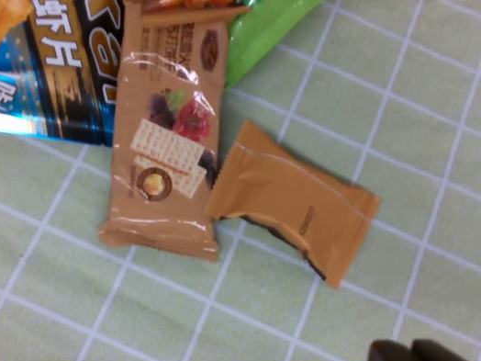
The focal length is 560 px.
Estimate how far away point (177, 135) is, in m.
0.28
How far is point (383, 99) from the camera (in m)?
0.32
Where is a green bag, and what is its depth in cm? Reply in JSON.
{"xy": [261, 32], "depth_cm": 28.5}
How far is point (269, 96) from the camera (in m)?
0.32
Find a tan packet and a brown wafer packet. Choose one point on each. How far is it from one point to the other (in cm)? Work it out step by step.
Tan packet: at (297, 202), depth ≈ 27.6 cm
Brown wafer packet: at (168, 155), depth ≈ 27.7 cm
Difference across the image ≈ 6.8 cm
Depth difference = 27.7 - 27.6 = 0.1 cm
Straight-line distance = √(difference across the image² + depth difference²) = √(6.8² + 0.1²) = 6.8 cm
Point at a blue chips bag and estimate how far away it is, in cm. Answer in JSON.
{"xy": [31, 73], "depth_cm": 27.4}
